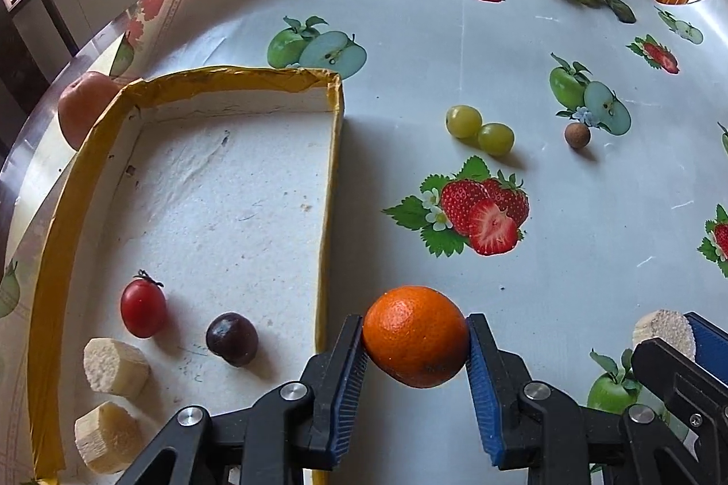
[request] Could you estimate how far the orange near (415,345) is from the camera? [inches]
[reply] Approximately 4.0 inches.
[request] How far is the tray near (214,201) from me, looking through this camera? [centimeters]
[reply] The camera is 20.8 centimeters from the tray near (214,201).
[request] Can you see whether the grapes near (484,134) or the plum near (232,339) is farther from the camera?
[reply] That would be the grapes.
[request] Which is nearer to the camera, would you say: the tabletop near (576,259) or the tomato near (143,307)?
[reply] The tomato sits closer.
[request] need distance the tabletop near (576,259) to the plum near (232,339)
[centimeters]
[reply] My estimate is 21.0 centimeters.
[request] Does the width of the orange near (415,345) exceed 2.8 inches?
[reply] no
